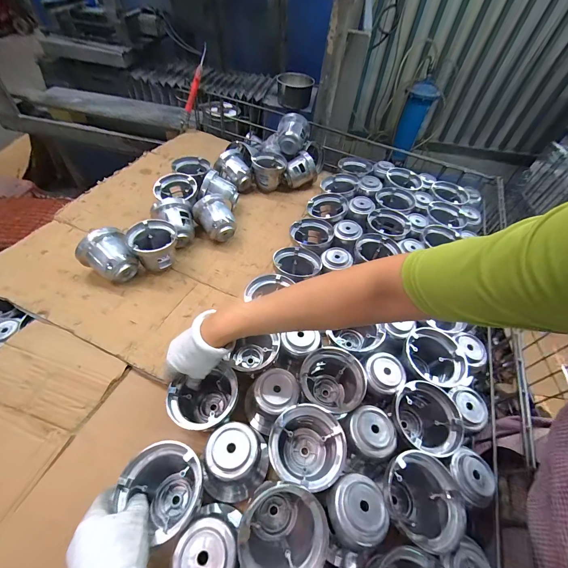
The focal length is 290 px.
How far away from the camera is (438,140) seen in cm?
218.3

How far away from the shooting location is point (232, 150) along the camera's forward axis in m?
0.77

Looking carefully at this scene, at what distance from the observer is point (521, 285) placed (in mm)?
211

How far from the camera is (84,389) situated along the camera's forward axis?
0.45 metres

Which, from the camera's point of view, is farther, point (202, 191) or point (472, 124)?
point (472, 124)

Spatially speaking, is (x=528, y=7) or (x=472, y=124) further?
(x=472, y=124)

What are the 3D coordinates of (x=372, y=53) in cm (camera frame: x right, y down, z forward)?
(55.6, -145.0, 181.7)

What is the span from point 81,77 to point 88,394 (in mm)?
1473

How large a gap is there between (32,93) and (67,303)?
1.37 m

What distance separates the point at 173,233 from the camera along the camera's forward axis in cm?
59.3

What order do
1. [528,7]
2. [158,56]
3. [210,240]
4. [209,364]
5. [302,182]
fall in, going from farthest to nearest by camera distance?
[528,7] → [158,56] → [302,182] → [210,240] → [209,364]

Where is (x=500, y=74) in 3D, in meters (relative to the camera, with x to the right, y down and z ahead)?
(1.429, -1.381, 1.904)

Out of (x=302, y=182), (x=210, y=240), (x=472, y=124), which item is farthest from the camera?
(x=472, y=124)

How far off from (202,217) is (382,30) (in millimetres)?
1872

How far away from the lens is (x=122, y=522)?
0.27m

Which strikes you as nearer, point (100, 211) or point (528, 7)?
point (100, 211)

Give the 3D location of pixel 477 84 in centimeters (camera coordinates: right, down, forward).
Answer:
(127.3, -131.0, 189.4)

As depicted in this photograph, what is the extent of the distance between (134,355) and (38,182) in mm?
2098

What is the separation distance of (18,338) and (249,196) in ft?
1.91

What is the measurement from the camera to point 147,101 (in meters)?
1.26

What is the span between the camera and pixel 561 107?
194.1 centimetres

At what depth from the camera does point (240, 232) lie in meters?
0.71

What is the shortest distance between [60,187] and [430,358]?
2363mm
